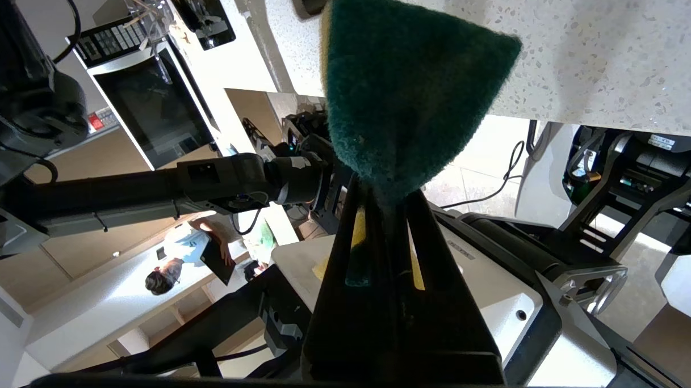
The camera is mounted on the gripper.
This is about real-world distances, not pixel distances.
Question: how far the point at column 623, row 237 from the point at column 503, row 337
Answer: 535 mm.

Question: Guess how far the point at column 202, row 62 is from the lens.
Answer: 1066 mm.

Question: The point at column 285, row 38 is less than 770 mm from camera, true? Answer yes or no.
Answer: Yes.

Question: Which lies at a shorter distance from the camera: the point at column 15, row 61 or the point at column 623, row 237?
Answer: The point at column 15, row 61.

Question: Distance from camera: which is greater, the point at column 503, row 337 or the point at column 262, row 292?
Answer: The point at column 503, row 337.

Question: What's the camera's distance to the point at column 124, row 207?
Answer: 490 mm.

